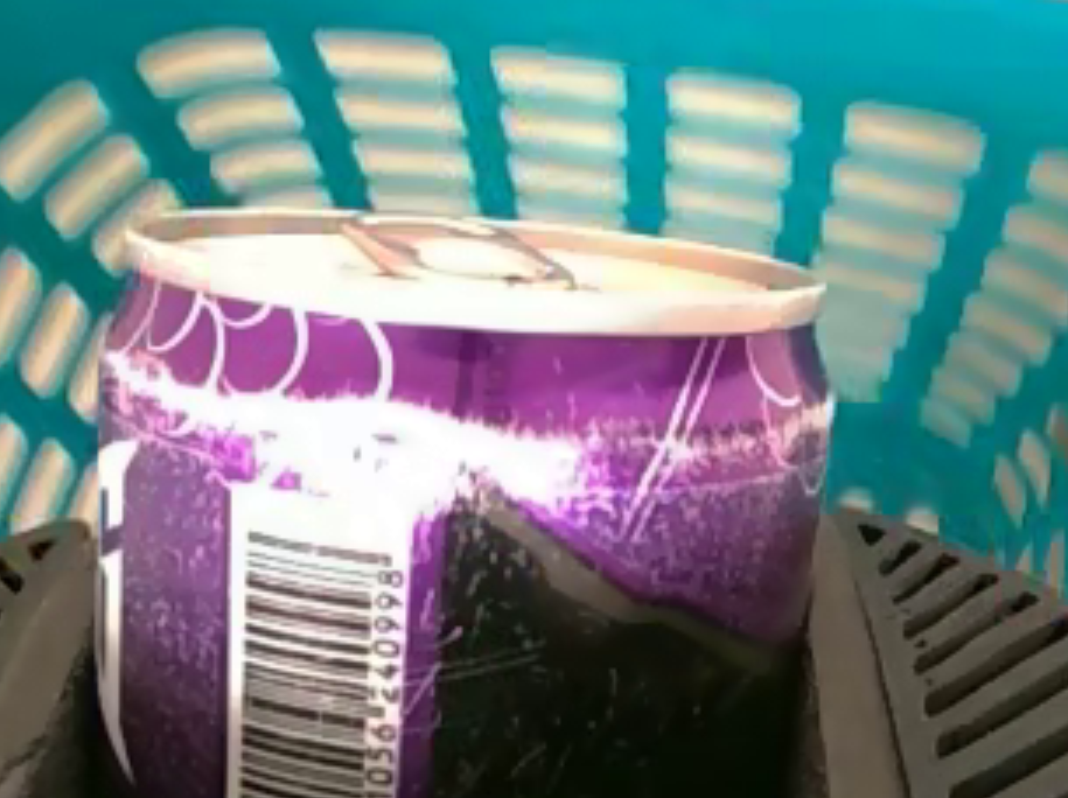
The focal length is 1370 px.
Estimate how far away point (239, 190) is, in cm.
30.4
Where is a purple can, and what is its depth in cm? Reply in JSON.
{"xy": [463, 484], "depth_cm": 8.6}
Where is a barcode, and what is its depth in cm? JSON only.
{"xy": [316, 582], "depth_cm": 8.8}
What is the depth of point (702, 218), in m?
0.30
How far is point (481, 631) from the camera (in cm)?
8.8
